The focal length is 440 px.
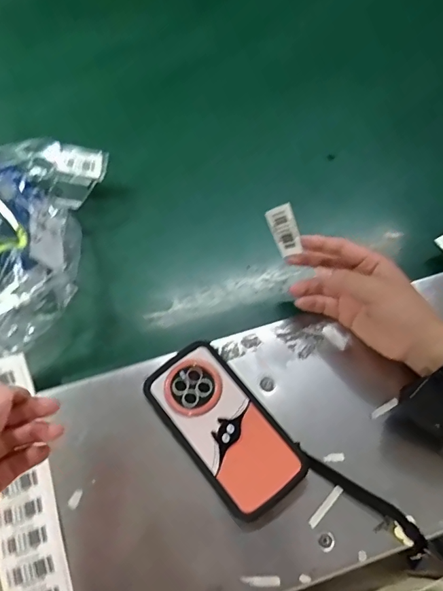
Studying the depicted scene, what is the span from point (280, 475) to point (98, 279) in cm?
30.1

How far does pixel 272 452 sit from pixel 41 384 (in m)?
0.249

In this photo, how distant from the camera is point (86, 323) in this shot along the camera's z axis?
49.0 cm

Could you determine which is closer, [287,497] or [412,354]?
[287,497]

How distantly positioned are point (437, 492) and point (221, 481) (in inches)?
8.07

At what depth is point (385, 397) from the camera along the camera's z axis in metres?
0.452

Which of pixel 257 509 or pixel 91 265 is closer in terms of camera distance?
pixel 257 509

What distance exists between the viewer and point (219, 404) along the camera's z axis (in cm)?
40.3

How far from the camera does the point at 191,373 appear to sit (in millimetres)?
418

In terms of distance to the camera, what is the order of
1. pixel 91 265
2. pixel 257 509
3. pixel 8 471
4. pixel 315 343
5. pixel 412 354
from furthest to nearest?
1. pixel 91 265
2. pixel 315 343
3. pixel 412 354
4. pixel 257 509
5. pixel 8 471

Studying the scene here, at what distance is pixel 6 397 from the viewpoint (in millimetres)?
264

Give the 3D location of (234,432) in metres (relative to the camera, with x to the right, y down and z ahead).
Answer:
(0.012, 0.127, 0.391)

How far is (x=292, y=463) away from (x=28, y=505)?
239mm

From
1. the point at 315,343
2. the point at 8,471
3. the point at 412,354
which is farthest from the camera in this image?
the point at 315,343

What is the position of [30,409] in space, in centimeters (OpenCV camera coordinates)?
(-12.3, 7.4, 27.7)

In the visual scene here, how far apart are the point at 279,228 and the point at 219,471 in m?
0.245

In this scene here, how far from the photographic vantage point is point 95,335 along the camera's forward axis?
1.600 feet

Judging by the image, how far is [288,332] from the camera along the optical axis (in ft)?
1.504

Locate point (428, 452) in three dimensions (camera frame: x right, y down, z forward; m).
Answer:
(0.205, 0.156, 0.412)

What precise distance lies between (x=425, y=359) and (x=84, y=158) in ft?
1.454

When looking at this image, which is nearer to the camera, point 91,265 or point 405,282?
point 405,282

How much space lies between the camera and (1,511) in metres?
0.370

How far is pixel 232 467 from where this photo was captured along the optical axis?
37.8cm
